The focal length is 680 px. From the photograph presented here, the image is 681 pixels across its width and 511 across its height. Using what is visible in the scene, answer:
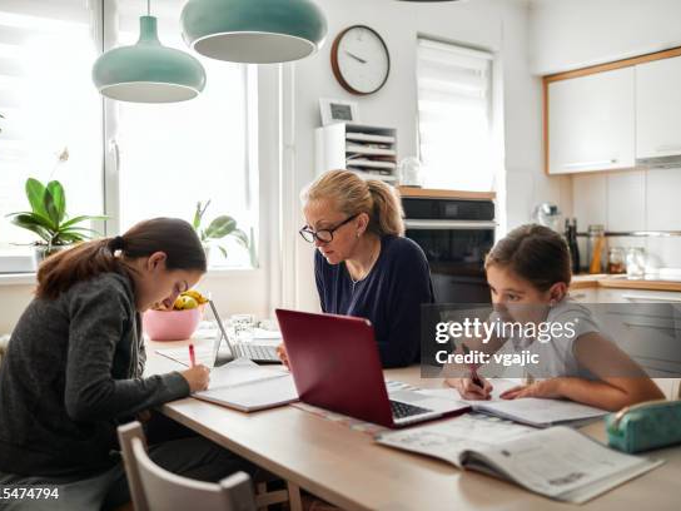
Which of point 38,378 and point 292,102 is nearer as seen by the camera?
point 38,378

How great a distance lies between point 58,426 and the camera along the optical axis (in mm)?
1496

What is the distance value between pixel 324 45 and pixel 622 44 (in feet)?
5.63

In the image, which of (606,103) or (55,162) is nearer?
(55,162)

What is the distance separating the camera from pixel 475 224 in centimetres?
362

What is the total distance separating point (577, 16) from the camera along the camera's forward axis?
13.4ft

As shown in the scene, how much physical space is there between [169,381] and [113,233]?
1609 millimetres

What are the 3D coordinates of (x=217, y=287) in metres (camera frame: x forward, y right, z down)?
(3.24, -0.58, 0.15)

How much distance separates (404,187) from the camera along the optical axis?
11.1ft

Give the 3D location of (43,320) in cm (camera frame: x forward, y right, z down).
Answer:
(150, -65, 14)

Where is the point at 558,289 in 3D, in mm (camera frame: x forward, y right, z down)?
(1588, 509, 80)

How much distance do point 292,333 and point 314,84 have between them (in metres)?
2.25

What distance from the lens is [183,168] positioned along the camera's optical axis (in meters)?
3.28

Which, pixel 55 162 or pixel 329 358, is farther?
pixel 55 162

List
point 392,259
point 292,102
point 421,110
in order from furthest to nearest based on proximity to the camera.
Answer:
point 421,110
point 292,102
point 392,259

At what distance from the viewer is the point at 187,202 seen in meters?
3.29

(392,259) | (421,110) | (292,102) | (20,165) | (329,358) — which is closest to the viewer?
(329,358)

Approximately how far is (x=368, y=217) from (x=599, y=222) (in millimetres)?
2714

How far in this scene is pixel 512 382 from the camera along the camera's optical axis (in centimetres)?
169

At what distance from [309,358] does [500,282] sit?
1.61 feet

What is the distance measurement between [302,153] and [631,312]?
193cm

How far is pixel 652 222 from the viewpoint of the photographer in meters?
4.08

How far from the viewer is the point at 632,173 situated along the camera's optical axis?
4.19 meters
